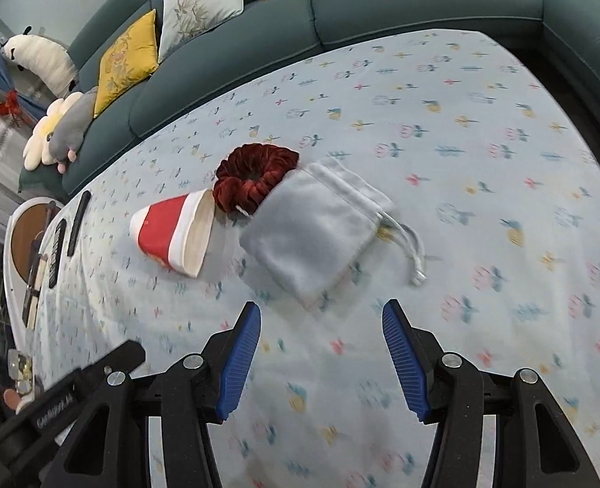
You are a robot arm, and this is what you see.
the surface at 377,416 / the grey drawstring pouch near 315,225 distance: 13 cm.
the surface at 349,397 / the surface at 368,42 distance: 40 cm.
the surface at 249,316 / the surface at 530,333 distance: 17 cm.
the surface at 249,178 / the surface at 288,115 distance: 10 cm.
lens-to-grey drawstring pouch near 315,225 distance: 18 cm.
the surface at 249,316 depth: 11 cm.
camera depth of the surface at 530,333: 12 cm.
